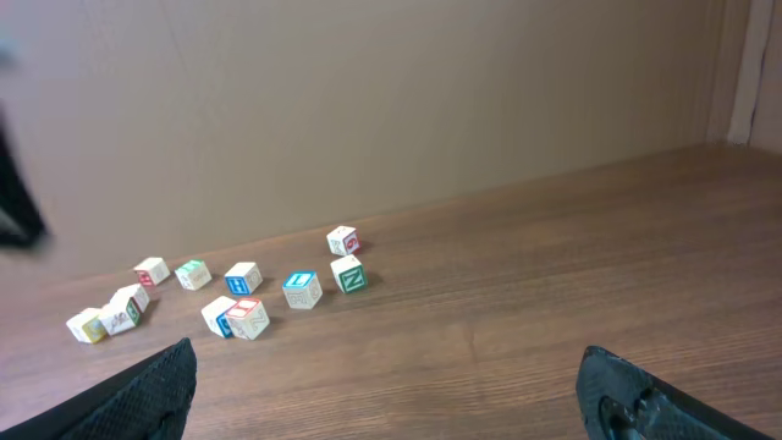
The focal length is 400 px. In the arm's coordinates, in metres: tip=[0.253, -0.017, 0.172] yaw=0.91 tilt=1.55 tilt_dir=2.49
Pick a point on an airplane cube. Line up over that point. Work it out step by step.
Airplane cube: pixel (302, 291)
Spot straight below the gripper: below the picture
Error right in the picture ≈ -0.132 m
Error up in the picture ≈ 0.287 m
Picture right, in the arm's axes = (cos(yaw), sin(yaw)) = (cos(0.91), sin(0.91)) = (0.614, 0.790)
Picture up, in the arm's axes = (-sin(yaw), cos(yaw)) = (-0.790, 0.614)
Move = error right * picture right + error up * picture up = -0.132 * (0.614, 0.790) + 0.287 * (-0.790, 0.614) = (-0.308, 0.072) m
New position = tip + move = (0.253, -0.017) + (-0.308, 0.072) = (-0.055, 0.055) m
Length of the move = sqrt((-0.308)^2 + 0.072^2) = 0.316 m
Lined up before moving (within 0.02 m)? 0.316 >= 0.02, so no
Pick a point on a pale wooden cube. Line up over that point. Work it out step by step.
Pale wooden cube: pixel (213, 312)
Spot straight below the gripper: below the picture
Error right in the picture ≈ -0.228 m
Error up in the picture ≈ 0.269 m
Picture right, in the arm's axes = (cos(yaw), sin(yaw)) = (cos(0.91), sin(0.91)) = (0.614, 0.790)
Picture up, in the arm's axes = (-sin(yaw), cos(yaw)) = (-0.790, 0.614)
Move = error right * picture right + error up * picture up = -0.228 * (0.614, 0.790) + 0.269 * (-0.790, 0.614) = (-0.353, -0.015) m
New position = tip + move = (0.253, -0.017) + (-0.353, -0.015) = (-0.100, -0.032) m
Length of the move = sqrt((-0.353)^2 + (-0.015)^2) = 0.353 m
Lined up before moving (within 0.02 m)? 0.353 >= 0.02, so no
